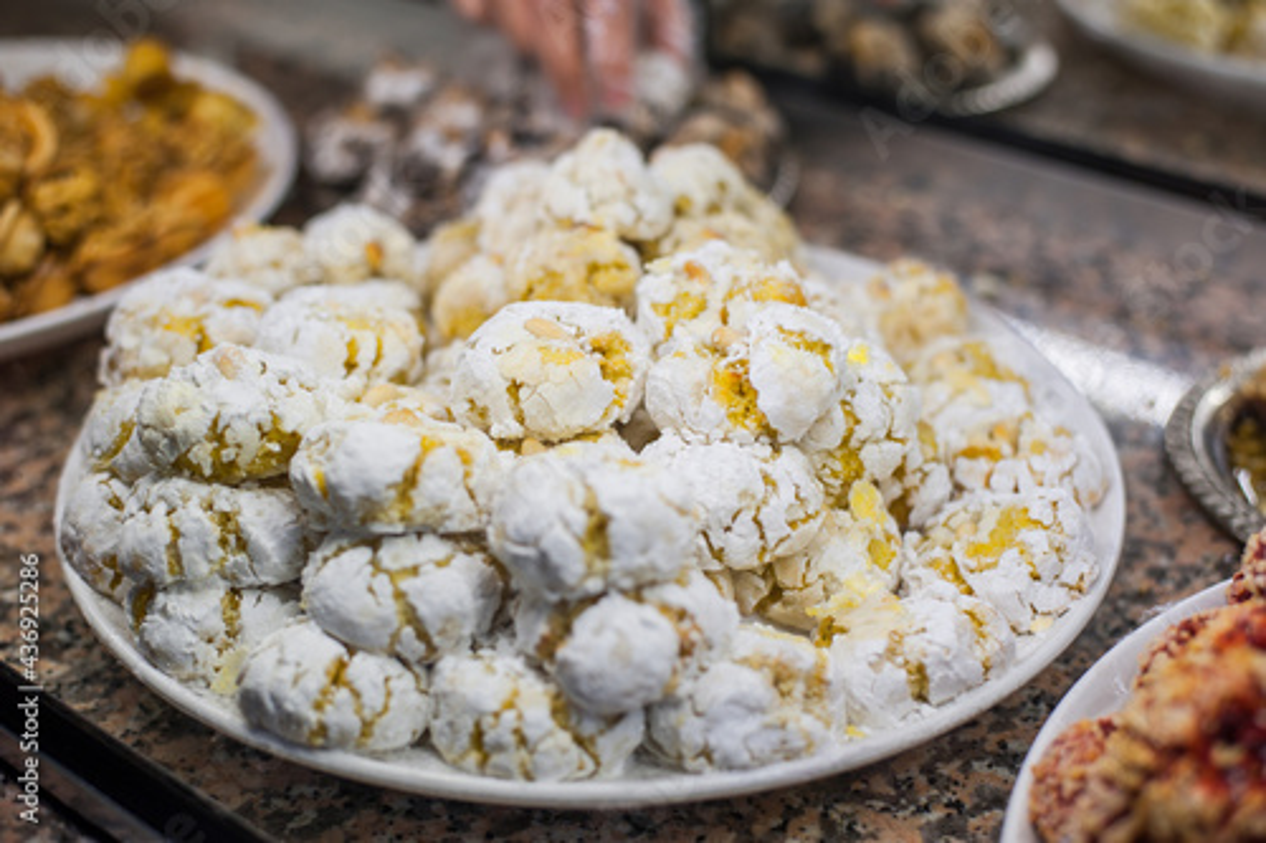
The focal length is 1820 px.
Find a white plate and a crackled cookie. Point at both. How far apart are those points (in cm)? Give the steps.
White plate: at (667, 780), depth ≈ 46.7 cm
Crackled cookie: at (626, 641), depth ≈ 45.3 cm
Offset across the image ≈ 3.9 cm
Depth offset = 46.7 − 45.3 = 1.4 cm
Straight-line distance = √(offset across the image² + depth offset²) = √(3.9² + 1.4²) = 4.1 cm
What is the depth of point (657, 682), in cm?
45.6
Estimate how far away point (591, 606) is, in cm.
46.1
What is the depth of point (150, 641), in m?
0.50
